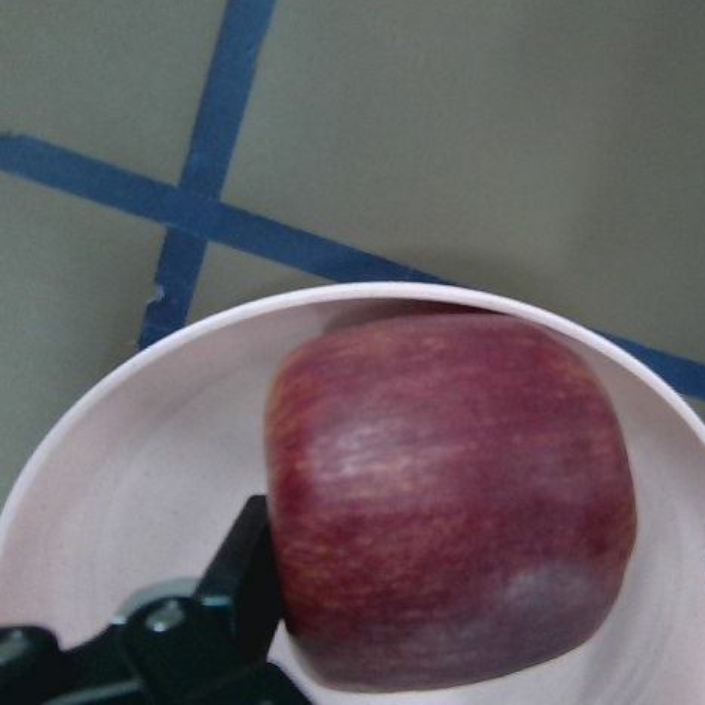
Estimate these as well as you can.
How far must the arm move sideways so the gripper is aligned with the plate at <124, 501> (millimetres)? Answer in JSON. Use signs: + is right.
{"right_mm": -95}

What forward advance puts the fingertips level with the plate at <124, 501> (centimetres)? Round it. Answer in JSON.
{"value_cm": 2}

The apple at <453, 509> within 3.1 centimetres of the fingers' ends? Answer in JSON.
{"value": false}

